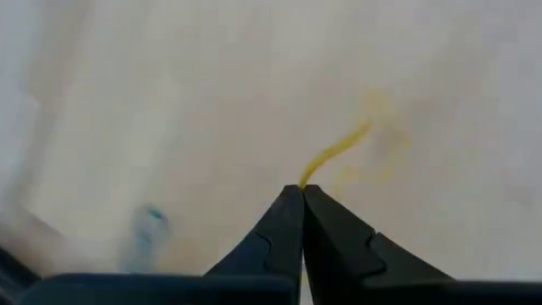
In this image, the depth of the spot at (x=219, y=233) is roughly 11 in.
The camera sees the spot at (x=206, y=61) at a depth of 10 in.
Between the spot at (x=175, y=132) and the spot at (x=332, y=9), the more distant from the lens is the spot at (x=175, y=132).
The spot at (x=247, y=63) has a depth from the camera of 10 in.
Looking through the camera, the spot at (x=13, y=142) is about 12 in away.
